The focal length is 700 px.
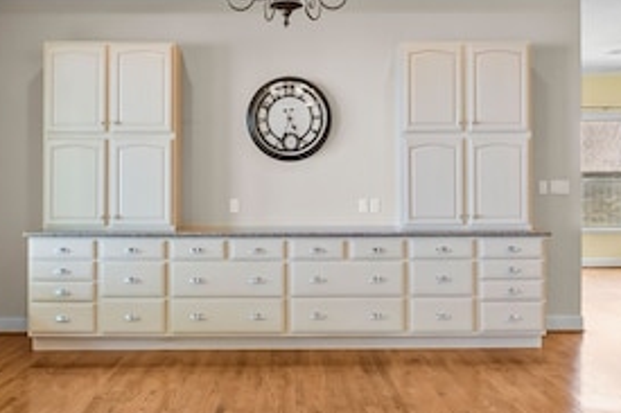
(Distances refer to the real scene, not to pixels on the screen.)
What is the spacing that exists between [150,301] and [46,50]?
6.71ft

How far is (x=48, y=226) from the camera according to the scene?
5265 millimetres

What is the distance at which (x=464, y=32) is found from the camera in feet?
19.0

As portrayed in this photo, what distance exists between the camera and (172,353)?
5.23 m

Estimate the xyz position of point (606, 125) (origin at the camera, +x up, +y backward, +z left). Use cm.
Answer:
(121, -1042, -434)

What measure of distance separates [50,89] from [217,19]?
145 centimetres

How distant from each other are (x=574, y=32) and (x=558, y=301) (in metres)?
2.24

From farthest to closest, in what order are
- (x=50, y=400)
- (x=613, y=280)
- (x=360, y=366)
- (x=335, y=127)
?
1. (x=613, y=280)
2. (x=335, y=127)
3. (x=360, y=366)
4. (x=50, y=400)

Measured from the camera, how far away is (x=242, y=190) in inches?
227

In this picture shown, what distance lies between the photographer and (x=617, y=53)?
9167 mm

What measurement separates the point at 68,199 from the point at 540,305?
3610 mm

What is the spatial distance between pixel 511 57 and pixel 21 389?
162 inches

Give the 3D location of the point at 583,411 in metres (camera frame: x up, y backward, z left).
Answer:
(-1.11, -3.89, -1.48)

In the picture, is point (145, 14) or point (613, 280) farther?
point (613, 280)

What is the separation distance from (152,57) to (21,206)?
174 cm

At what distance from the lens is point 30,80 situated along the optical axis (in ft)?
18.9

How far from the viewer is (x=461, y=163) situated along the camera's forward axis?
211 inches

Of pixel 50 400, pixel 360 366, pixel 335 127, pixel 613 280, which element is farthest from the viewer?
pixel 613 280

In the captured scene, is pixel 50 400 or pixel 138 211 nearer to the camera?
pixel 50 400

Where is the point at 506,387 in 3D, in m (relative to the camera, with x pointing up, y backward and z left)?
(-1.11, -4.39, -1.21)

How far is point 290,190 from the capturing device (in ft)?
19.0

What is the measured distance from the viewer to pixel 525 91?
17.5 ft
